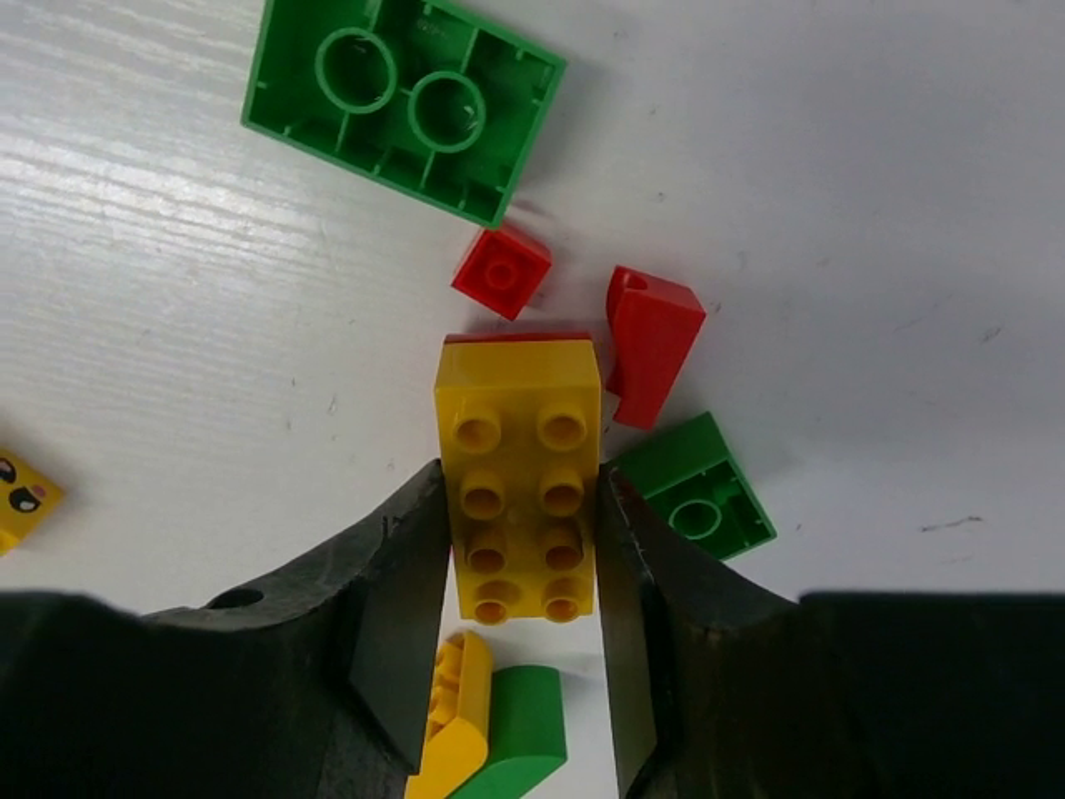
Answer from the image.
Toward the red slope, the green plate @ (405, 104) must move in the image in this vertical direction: down.
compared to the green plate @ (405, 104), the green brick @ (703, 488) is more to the right in this shot.
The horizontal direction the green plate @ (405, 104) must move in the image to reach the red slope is right.
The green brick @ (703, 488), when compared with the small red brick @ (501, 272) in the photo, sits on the right.
